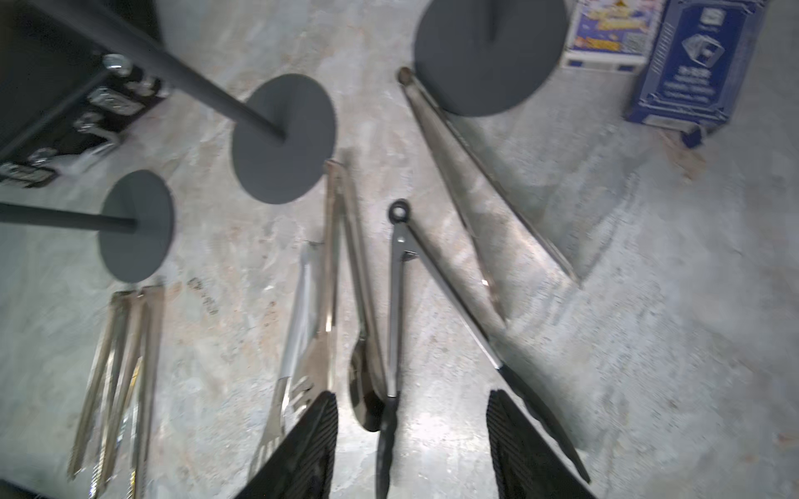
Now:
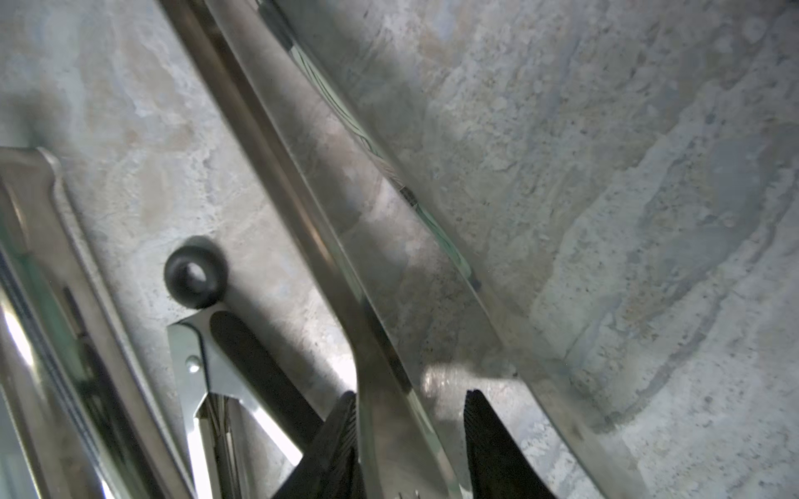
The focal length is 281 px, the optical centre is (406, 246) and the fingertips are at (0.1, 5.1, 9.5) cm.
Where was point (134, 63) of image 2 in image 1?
[390, 138]
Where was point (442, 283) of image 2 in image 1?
[499, 217]
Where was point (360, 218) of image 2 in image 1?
[467, 191]
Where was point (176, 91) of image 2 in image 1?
[404, 147]
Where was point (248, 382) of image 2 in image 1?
[420, 247]
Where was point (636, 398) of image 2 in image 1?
[586, 268]
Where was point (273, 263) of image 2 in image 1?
[429, 209]
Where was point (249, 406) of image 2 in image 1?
[419, 256]
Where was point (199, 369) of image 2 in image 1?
[402, 241]
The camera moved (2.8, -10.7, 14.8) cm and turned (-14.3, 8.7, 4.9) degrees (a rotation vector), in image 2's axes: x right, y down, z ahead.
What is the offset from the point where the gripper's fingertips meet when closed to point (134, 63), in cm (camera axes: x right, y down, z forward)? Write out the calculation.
In image 1: (390, 138)
Lens distortion: small
Without the rotation = (390, 138) rotated by (14.3, -8.7, -4.9) degrees = (326, 47)
Shift in x = 326 - 134 = 192 px
Pixels from centre = 326 - 406 = -80 px
Depth = (focal length · move right - pixels from centre · move ahead) / shift = (281 · 2.8 - (-80) · 14.8) / 192 = (786.8 - (-1184)) / 192 = 1970.8 / 192 = 10.3 cm
Right of the camera ≈ -10.0 cm
Down from the camera ≈ -6.3 cm
Offset = (right, down, depth) - fingertips = (-10.0, -6.3, 10.3) - (0.1, 5.1, 9.5) = (-10.1, -11.4, 0.8) cm
Is that point where the fingertips would close? no
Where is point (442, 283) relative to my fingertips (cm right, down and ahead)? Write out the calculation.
In image 1: (499, 217)
Lens distortion: small
Without the rotation = (499, 217) rotated by (14.3, -8.7, -4.9) degrees = (452, 139)
Shift in y = 139 - 283 = -144 px
Pixels from centre = 139 - 246 = -107 px
Depth = (focal length · move down - pixels from centre · move ahead) / shift = (281 · (-10.7) - (-107) · 14.8) / (-144) = (-3006.7 - (-1583.6)) / (-144) = -1423.1 / (-144) = 9.9 cm
Right of the camera = (x - centre x) · depth / focal length = (442 - 406) · 9.9 / 281 = 1.3 cm
Down from the camera = (y - centre y) · depth / focal length = (283 - 246) · 9.9 / 281 = 1.3 cm
Offset = (right, down, depth) - fingertips = (1.3, 1.3, 9.9) - (0.1, 5.1, 9.5) = (1.2, -3.8, 0.4) cm
Is that point where the fingertips would close? no
